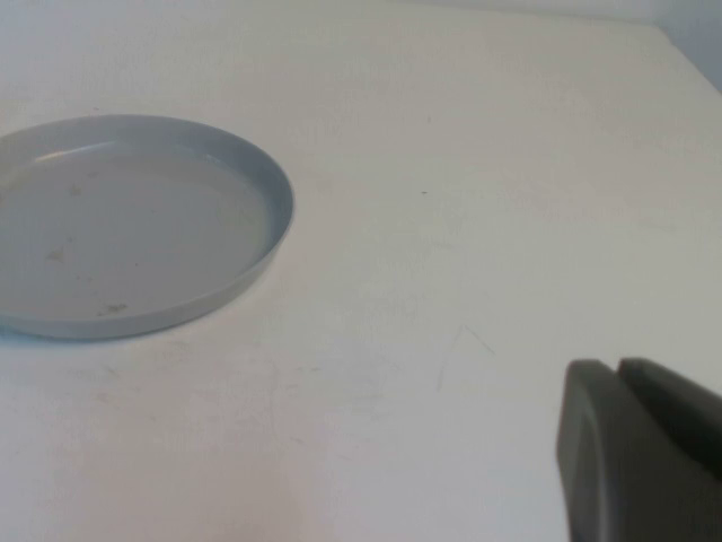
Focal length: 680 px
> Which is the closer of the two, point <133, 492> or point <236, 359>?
Point <133, 492>.
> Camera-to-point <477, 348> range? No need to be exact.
~33 cm.
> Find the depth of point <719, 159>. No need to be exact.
~51 cm.
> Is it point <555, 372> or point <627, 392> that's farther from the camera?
Point <555, 372>.
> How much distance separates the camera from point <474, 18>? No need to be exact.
~70 cm.
